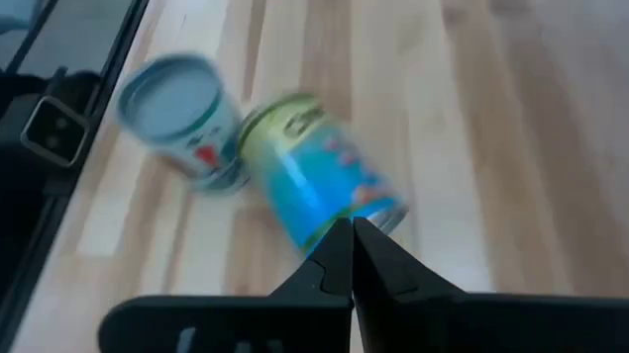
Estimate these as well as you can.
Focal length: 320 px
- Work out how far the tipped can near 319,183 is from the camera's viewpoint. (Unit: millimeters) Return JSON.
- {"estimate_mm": 180}
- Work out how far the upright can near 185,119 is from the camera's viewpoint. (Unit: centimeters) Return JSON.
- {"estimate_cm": 18.9}
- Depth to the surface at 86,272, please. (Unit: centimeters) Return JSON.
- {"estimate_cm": 23.9}
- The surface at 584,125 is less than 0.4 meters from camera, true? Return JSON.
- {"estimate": true}
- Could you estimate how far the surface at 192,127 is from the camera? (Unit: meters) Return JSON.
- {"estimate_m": 0.187}
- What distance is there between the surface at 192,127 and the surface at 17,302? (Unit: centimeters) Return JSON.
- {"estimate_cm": 19.4}
